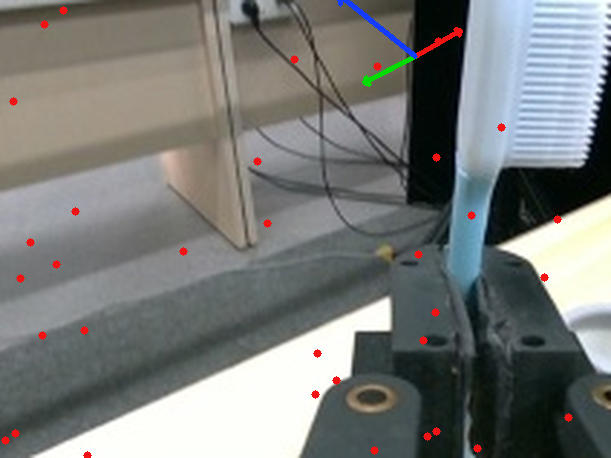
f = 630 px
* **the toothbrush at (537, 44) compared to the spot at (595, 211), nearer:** The toothbrush at (537, 44).
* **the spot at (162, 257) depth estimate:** 173.6 cm.
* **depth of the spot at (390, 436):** 6.3 cm.
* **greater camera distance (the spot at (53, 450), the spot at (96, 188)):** The spot at (96, 188).
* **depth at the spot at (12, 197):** 212.5 cm.
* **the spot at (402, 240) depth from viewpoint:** 169.6 cm.
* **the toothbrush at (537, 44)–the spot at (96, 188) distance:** 215.6 cm.
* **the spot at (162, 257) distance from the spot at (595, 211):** 137.8 cm.
